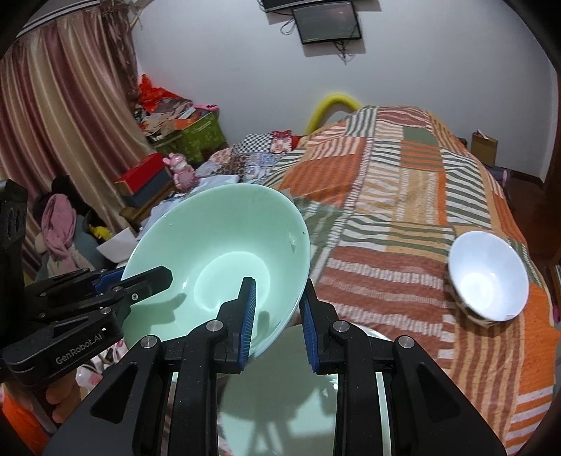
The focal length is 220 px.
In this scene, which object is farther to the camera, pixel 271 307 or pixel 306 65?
pixel 306 65

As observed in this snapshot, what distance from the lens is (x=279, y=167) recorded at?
65.6 cm

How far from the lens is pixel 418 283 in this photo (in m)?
0.233

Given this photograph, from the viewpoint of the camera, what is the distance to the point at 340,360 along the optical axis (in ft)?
0.203

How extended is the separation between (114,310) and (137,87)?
89.46 inches

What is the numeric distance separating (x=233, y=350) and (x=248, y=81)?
69.79 inches

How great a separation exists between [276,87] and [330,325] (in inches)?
66.34

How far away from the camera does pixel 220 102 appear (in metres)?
1.552

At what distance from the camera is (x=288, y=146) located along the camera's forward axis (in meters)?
0.989

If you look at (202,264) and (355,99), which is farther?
(355,99)

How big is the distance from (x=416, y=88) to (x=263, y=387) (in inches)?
66.67

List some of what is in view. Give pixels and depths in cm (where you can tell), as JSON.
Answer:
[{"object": "patchwork-quilted bed", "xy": [403, 182], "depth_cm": 40.3}, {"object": "white bowl", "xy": [489, 277]}]

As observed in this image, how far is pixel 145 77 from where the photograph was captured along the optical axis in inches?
56.03

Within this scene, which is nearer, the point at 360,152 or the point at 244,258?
the point at 244,258

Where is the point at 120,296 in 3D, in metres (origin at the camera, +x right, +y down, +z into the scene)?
(-0.095, 0.039, 0.105)

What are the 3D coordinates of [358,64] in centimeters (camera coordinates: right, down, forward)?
(55.9, -111.1, 102.6)

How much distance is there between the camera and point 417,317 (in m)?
0.200

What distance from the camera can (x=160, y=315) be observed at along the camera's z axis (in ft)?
0.463
